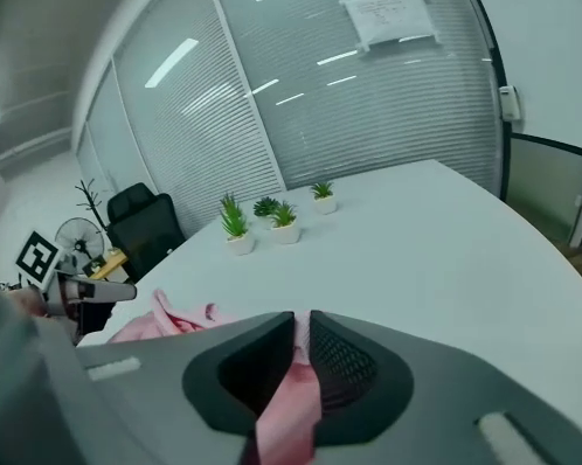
For the spot at 249,332 versus the spot at 347,240, closer to the camera is the spot at 249,332.
For the spot at 354,115 versus the spot at 360,277, closer to the camera is the spot at 360,277.
For the spot at 454,215 versus the spot at 415,95, closer to the camera is the spot at 454,215.
